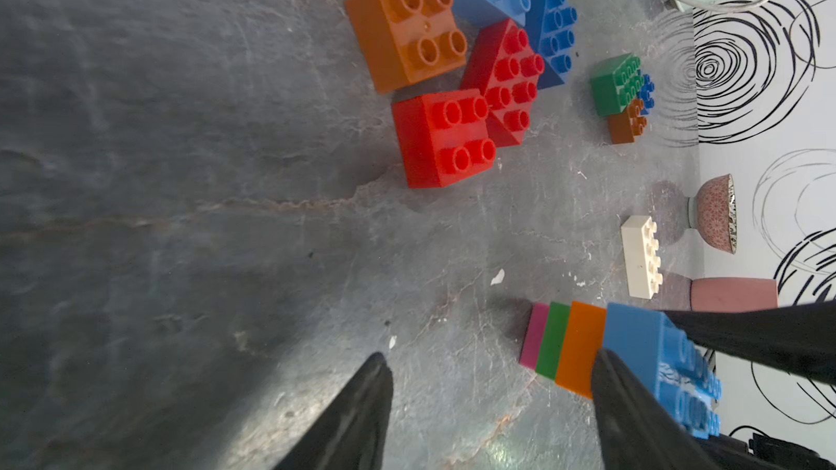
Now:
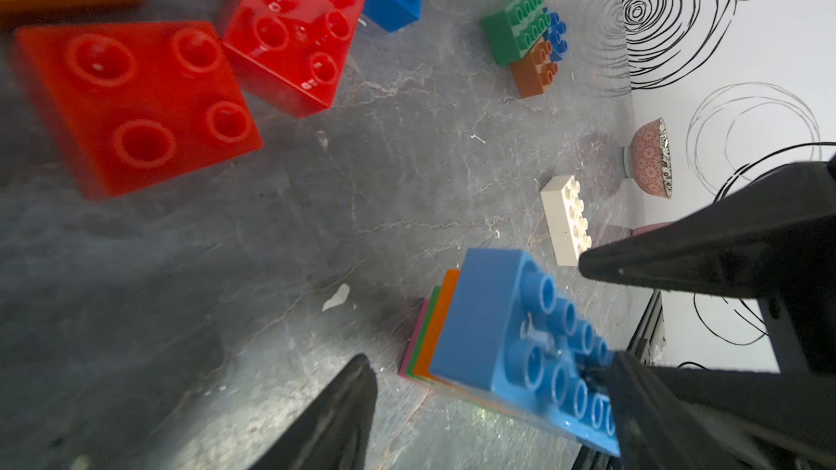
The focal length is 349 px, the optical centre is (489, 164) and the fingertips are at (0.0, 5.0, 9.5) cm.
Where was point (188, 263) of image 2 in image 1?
[438, 234]
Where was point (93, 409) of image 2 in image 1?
[399, 310]
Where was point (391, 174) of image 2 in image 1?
[531, 195]
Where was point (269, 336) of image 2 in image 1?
[466, 293]
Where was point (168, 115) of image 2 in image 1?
[468, 144]
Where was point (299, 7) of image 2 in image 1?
[511, 79]
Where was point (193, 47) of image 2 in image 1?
[478, 106]
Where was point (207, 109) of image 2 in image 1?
[481, 143]
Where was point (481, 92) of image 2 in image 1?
[586, 137]
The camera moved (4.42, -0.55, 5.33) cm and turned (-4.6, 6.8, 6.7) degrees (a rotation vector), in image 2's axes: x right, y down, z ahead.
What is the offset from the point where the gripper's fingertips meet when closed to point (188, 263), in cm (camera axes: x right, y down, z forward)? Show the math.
Match in image 1: (438, 234)
Lens distortion: small
With the camera's turn undone = (438, 234) rotated by (4.6, -6.8, -6.7) degrees = (403, 214)
Disparity in x = 403 - 188 = 215 px
Pixels from centre = 403 - 489 = -86 px
Depth = (focal length · move right - pixels from centre · move ahead) / disparity = (349 · 4.42 - (-86) · 5.33) / 215 = (1542.58 - (-458.38)) / 215 = 2000.96 / 215 = 9.3 cm
Right of the camera = (x - centre x) · depth / focal length = (188 - 489) · 9.3 / 349 = -8.0 cm
Down from the camera = (y - centre y) · depth / focal length = (263 - 164) · 9.3 / 349 = 2.6 cm
Offset = (right, down, depth) - fingertips = (-8.0, 2.6, 9.3) - (0.0, 5.0, 9.5) = (-8.0, -2.4, -0.2) cm
Would closing now pinch that exact spot? no
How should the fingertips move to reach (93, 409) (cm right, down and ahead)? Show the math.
Match in image 1: (399, 310)
Lens distortion: small
With the camera's turn undone = (399, 310) rotated by (4.6, -6.8, -6.7) degrees = (373, 294)
Disparity in x = 373 - 93 = 280 px
Pixels from centre = 373 - 489 = -116 px
Depth = (focal length · move right - pixels from centre · move ahead) / disparity = (349 · 4.42 - (-116) · 5.33) / 280 = (1542.58 - (-618.28)) / 280 = 2160.86 / 280 = 7.7 cm
Right of the camera ≈ -8.8 cm
Down from the camera ≈ 5.1 cm
Offset = (right, down, depth) - fingertips = (-8.8, 5.1, 7.7) - (0.0, 5.0, 9.5) = (-8.8, 0.1, -1.8) cm
Would closing now pinch that exact spot? no
